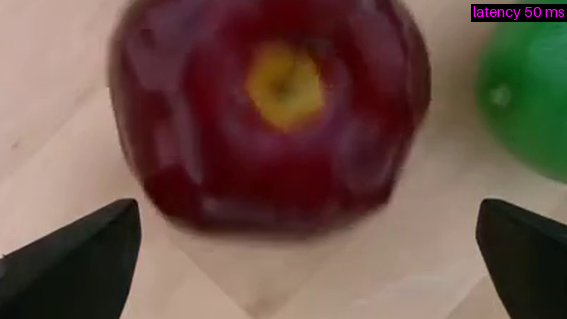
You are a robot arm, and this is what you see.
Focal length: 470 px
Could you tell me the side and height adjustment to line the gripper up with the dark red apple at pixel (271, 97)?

0.9 centimetres to the left, 3.5 centimetres up

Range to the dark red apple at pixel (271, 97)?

8.3 centimetres

